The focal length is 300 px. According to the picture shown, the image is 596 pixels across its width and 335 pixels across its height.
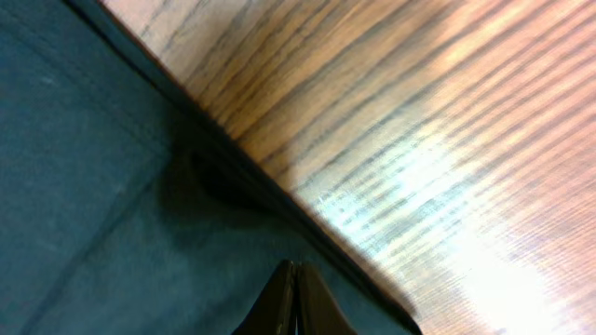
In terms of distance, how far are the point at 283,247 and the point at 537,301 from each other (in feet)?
0.422

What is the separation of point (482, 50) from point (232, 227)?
10.5 centimetres

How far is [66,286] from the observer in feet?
0.409

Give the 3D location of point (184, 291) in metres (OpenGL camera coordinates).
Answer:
(-0.048, -0.054, -0.129)

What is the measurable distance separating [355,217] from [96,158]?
0.317 feet

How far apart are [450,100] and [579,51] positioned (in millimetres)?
41

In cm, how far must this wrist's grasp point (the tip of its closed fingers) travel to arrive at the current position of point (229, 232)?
3.7

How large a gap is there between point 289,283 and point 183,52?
73 mm

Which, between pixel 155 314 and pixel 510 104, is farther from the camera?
pixel 155 314

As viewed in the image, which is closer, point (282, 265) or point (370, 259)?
point (282, 265)

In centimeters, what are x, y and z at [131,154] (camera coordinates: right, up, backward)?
(-5.6, 0.4, -10.4)

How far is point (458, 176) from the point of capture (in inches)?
4.45

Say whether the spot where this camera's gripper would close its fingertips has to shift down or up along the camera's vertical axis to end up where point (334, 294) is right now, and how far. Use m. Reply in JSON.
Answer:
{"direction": "down", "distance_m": 0.024}

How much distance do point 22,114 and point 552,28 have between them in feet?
0.550

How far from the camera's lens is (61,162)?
10.4cm

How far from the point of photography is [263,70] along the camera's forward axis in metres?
0.094

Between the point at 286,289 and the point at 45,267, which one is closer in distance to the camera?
the point at 286,289

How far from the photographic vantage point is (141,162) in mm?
105

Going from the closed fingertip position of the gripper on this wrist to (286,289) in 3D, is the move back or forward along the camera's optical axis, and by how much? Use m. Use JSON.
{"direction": "back", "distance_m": 0.023}

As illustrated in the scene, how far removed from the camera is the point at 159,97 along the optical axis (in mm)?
96

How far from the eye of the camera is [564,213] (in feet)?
0.401

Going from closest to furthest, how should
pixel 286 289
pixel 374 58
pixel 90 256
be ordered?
pixel 286 289
pixel 374 58
pixel 90 256

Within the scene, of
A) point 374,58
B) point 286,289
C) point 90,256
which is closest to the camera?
point 286,289

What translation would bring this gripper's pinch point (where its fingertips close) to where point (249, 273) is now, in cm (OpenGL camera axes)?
(-1.9, -1.1, -3.3)

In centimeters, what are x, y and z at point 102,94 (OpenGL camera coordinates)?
(-6.2, 2.3, -9.6)

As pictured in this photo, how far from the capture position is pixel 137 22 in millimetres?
86

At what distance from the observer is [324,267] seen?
0.429 feet
